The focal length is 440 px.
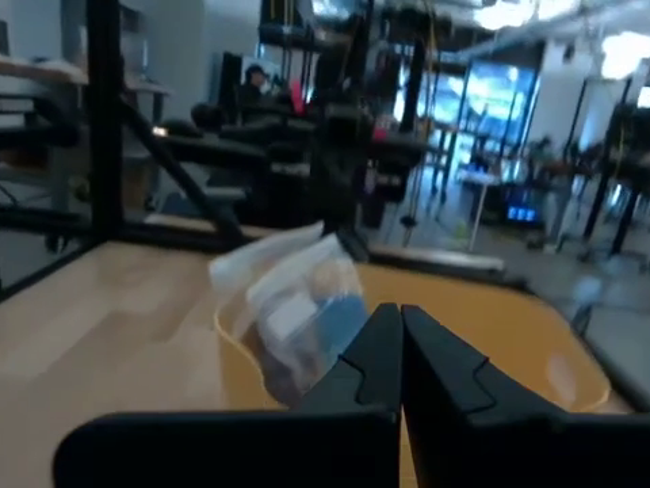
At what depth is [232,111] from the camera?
4.689 ft

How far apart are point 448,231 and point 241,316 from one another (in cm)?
394.3

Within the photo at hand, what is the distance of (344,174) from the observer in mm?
547

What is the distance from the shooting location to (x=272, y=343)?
0.320 meters

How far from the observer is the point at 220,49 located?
13.995ft

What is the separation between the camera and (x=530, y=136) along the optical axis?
4489mm

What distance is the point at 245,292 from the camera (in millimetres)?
325

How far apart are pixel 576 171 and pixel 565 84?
2.943ft

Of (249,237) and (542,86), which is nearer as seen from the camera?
(249,237)

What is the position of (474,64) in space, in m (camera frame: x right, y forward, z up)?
(1.563, 4.469, 1.870)

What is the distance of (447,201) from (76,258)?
152.54 inches

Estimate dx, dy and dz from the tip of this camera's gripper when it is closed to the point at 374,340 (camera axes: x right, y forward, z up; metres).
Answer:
(-0.009, -0.027, 0.001)

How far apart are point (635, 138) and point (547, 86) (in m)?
1.033

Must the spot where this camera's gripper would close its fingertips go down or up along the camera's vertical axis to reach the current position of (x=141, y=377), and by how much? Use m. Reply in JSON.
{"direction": "down", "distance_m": 0.107}

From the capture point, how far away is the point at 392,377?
6.7 centimetres

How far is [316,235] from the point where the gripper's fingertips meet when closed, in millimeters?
310

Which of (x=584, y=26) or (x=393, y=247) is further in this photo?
(x=584, y=26)

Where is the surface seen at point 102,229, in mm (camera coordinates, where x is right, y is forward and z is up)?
(-366, 752, 23)

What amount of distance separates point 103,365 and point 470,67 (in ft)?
15.828

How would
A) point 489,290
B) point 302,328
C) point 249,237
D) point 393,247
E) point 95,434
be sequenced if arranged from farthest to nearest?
1. point 393,247
2. point 249,237
3. point 489,290
4. point 302,328
5. point 95,434

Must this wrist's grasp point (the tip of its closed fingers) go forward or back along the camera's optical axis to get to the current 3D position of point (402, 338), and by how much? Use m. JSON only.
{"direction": "back", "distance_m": 0.025}

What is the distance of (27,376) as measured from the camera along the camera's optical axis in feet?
1.340

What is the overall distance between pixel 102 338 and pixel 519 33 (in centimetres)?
504.6

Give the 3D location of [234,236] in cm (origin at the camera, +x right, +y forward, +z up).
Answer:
(-15.3, 77.4, 1.3)

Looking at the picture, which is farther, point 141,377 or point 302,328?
point 141,377

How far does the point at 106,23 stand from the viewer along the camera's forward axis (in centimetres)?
64.7

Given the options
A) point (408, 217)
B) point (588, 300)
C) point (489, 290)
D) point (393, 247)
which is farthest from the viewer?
point (588, 300)
